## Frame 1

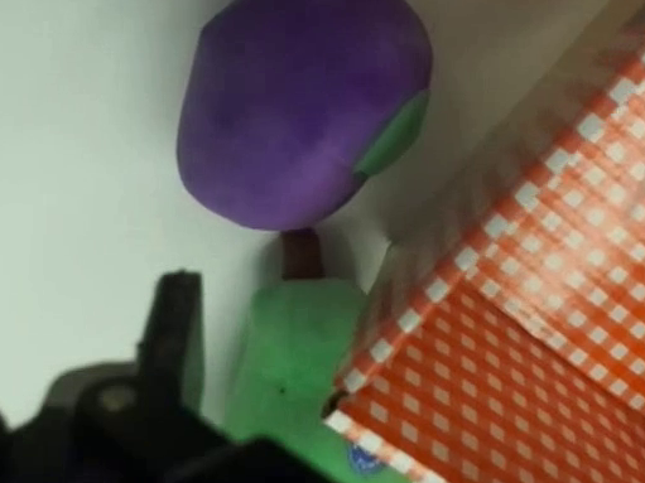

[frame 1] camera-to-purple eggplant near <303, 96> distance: 24.8 cm.
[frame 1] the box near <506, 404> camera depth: 29.5 cm.
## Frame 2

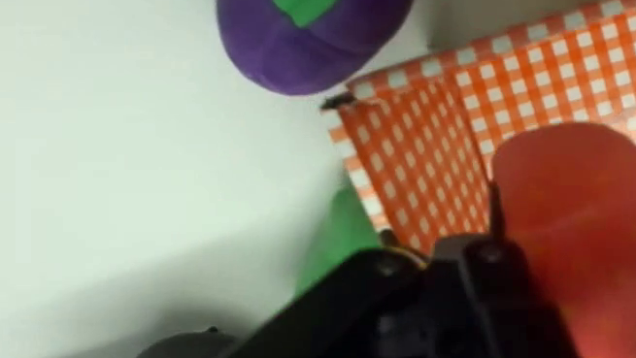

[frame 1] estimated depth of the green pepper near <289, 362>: 29.8 cm.
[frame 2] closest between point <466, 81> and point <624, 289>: Point <624, 289>.
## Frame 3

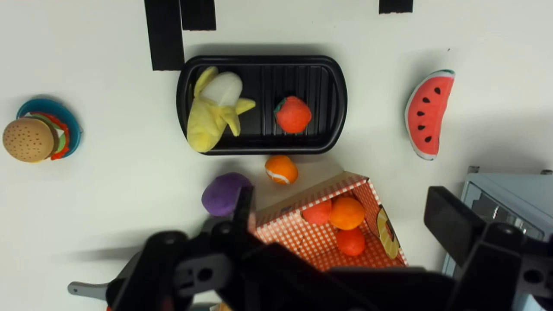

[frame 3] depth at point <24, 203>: 55.8 cm.
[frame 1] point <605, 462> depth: 31.0 cm.
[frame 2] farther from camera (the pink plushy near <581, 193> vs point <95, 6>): Point <95, 6>.
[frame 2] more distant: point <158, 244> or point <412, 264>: Point <158, 244>.
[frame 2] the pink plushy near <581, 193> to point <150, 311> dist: 30.0 cm.
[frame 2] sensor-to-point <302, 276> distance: 33.4 cm.
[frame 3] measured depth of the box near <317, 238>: 58.2 cm.
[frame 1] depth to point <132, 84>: 30.7 cm.
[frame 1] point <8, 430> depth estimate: 11.3 cm.
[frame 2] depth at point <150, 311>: 39.3 cm.
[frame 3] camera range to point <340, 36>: 47.5 cm.
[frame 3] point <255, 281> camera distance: 9.3 cm.
